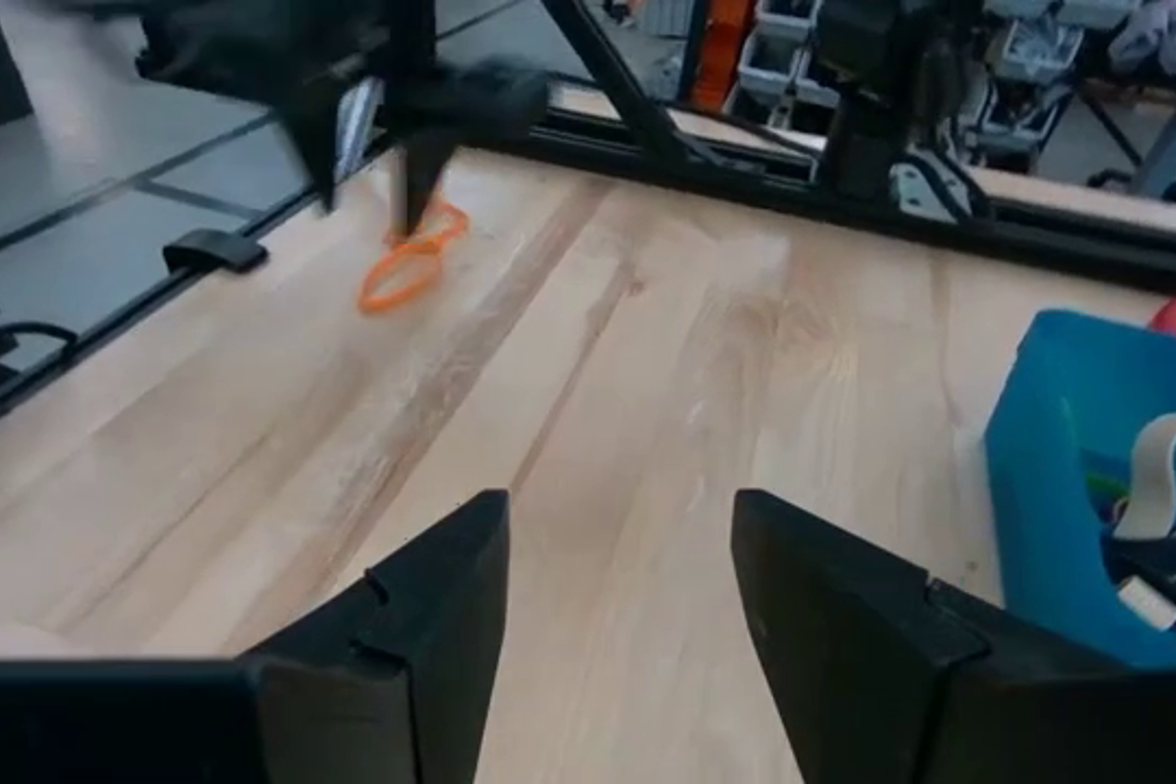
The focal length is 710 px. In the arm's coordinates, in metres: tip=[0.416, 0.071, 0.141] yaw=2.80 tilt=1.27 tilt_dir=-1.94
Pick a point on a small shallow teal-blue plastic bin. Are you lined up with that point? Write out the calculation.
Small shallow teal-blue plastic bin: at (1105, 373)
Going straight down, the gripper lands: below the image
Offset right in the image: about 0.261 m
Offset up in the image: about 0.195 m
Image right, in the arm's axes = (cos(yaw), sin(yaw)) = (cos(2.80), sin(2.80)) = (-0.942, 0.335)
Image up, in the arm's axes = (-sin(yaw), cos(yaw)) = (-0.335, -0.942)
Move = offset right * image right + offset up * image up = 0.261 * (-0.942, 0.335) + 0.195 * (-0.335, -0.942) = (-0.311, -0.096) m
New position = tip + move = (0.416, 0.071) + (-0.311, -0.096) = (0.105, -0.025) m
Length of the move = sqrt((-0.311)^2 + (-0.096)^2) = 0.325 m
Lined up (within 0.02 m)? 0.325 >= 0.02, so no
